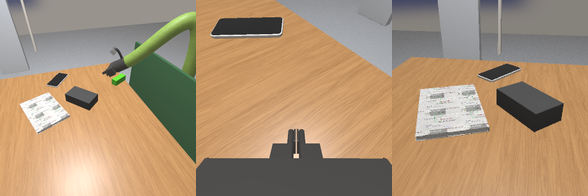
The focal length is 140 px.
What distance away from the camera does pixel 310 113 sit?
205 millimetres

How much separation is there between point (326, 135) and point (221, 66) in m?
0.22

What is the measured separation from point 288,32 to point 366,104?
22.7cm

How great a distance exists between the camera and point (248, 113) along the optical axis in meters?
0.21

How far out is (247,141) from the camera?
0.18 meters

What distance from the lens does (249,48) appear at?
0.30 metres

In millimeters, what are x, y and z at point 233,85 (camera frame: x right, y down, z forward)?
(-100, -20, 240)

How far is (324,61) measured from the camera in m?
0.27

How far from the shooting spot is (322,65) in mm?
260

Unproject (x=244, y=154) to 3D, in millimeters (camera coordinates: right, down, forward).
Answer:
(-60, 69, 176)

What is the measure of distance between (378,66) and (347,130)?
1509 millimetres

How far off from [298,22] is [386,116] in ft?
0.93

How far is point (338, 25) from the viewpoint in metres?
1.88

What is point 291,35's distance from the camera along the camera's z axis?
1.039 feet

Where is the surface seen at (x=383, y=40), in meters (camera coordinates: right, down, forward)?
(1.057, -0.684, 1.670)

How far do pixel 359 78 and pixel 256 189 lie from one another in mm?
226

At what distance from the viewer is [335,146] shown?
177 millimetres
